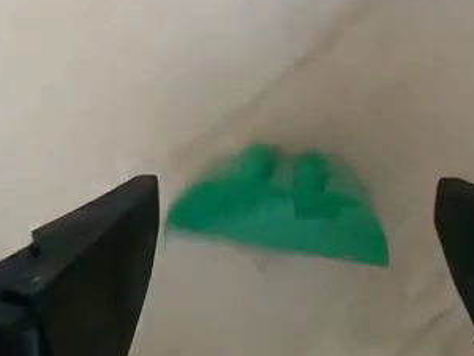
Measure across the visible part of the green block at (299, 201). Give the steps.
Actual size ≈ 5.6 cm
Edge pixels: (192, 186), (374, 212)
Apparent size = √((374 − 192)² + (212 − 186)²) = 184 px
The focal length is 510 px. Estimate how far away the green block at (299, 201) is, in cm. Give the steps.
Distance = focal length × actual size / apparent size = 510 × 5.6 / 184 = 15.5 cm
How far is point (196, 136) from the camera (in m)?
0.18
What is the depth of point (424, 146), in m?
0.17
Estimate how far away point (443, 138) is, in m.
0.17
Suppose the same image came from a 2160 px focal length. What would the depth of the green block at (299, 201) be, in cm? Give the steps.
Distance = focal length × actual size / apparent size = 2160 × 5.6 / 184 = 65.7 cm
